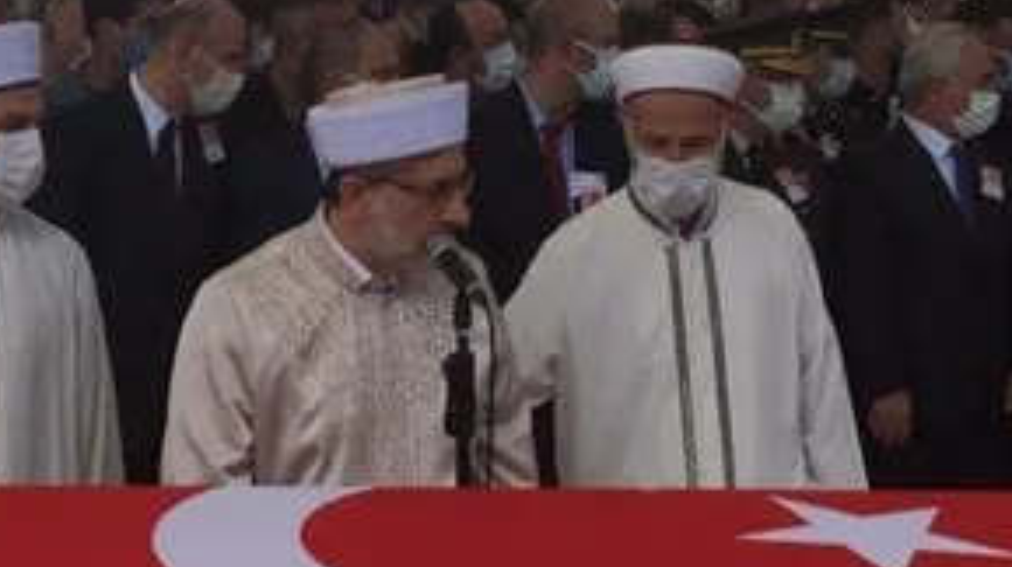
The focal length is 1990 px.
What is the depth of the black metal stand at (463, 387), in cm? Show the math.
Opposite edges: (459, 288), (463, 488)
Physical span: about 32.6 cm
Span in the image = sqrt((463 - 459)^2 + (488 - 288)^2) = 200 px
Depth = focal length * physical span / span in the image = 1990 * 32.6 / 200 = 324.4 cm
